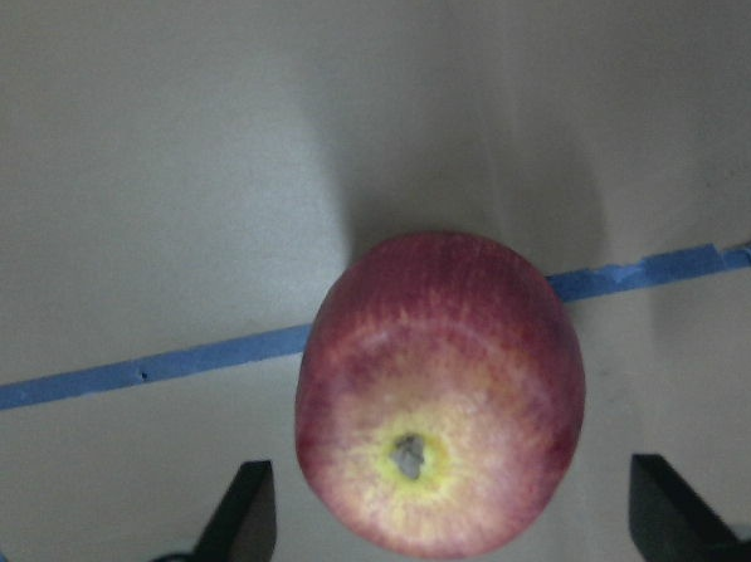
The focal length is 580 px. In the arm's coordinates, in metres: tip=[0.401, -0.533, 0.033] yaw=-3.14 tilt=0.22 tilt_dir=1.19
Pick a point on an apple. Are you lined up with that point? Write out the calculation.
Apple: at (440, 391)
Where the gripper would land: (448, 472)
Gap right in the image ≈ -0.001 m
Gap up in the image ≈ 0.041 m
Image right, in the arm's axes = (cos(yaw), sin(yaw)) = (cos(-3.14), sin(-3.14)) = (-1.000, -0.002)
Image up, in the arm's axes = (-sin(yaw), cos(yaw)) = (0.002, -1.000)
Move = gap right * image right + gap up * image up = -0.001 * (-1.000, -0.002) + 0.041 * (0.002, -1.000) = (0.001, -0.041) m
Target = tip + move = (0.401, -0.533) + (0.001, -0.041) = (0.402, -0.574) m
Length of the move = sqrt(0.001^2 + (-0.041)^2) = 0.041 m
Lined up (within 0.02 m)? 0.041 >= 0.02, so no
